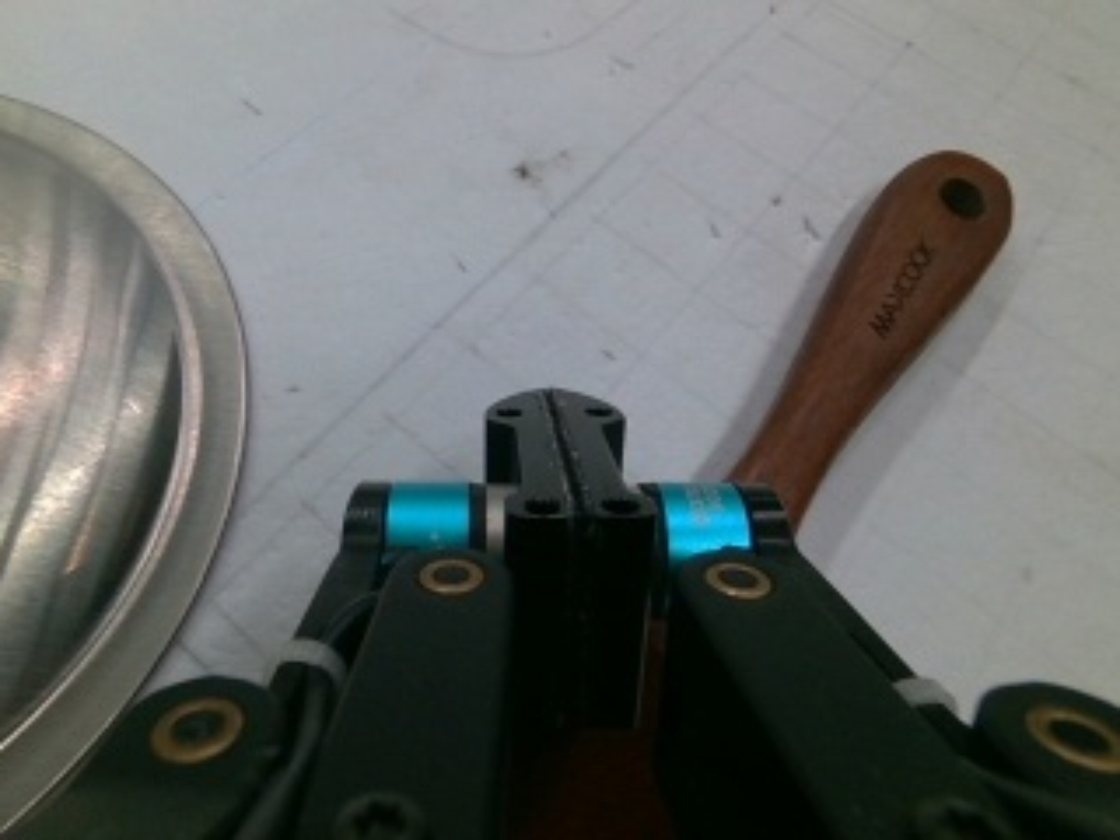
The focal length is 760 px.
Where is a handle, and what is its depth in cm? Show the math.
Pixel: (932, 229)
Edge pixels: (822, 297), (913, 357)
Apparent span = √((913 - 822)² + (357 - 297)²) = 109 px
Real span ≈ 1.9 cm
Depth = focal length × real span / apparent span = 760 × 1.9 / 109 = 13.2 cm
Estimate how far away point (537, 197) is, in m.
0.150
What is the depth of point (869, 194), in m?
0.159
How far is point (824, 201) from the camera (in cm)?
15.7
